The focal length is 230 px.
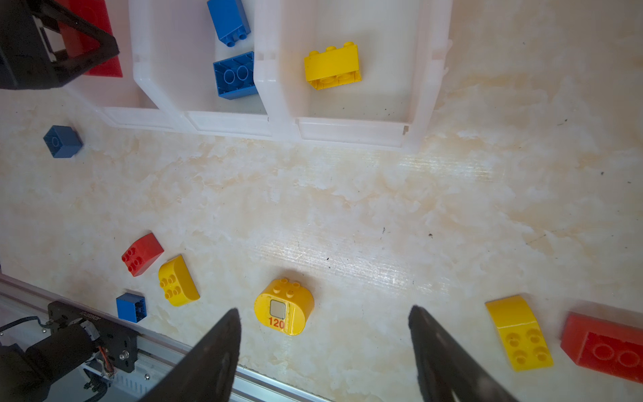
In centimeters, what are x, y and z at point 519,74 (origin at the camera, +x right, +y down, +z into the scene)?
(16.8, -10.1, 18.5)

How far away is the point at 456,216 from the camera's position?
218mm

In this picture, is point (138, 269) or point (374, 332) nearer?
point (374, 332)

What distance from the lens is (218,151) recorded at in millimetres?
280

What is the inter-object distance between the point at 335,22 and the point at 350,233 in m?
0.200

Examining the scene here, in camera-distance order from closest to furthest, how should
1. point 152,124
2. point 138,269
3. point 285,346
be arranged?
point 152,124 < point 285,346 < point 138,269

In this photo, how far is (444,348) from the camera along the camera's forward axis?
71 millimetres

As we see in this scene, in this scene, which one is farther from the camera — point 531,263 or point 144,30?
point 531,263

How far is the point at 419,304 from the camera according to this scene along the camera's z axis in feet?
0.797

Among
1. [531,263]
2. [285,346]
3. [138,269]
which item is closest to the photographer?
[531,263]

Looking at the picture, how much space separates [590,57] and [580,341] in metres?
0.217

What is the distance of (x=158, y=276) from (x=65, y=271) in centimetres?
24.2

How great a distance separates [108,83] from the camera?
0.265 m

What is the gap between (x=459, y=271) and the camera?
0.742 ft

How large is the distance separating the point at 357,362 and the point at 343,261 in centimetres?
11.9

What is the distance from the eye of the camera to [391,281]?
0.247 m

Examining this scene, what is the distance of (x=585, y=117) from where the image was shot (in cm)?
17.8

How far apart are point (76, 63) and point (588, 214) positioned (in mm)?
450

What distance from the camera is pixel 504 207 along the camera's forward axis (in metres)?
0.205

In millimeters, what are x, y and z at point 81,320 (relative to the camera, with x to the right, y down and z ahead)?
(-408, 189, 398)

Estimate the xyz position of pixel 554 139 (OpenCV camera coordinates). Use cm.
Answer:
(19.7, -4.9, 18.6)

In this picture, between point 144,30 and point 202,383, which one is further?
point 144,30

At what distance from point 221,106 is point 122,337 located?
1.294 feet
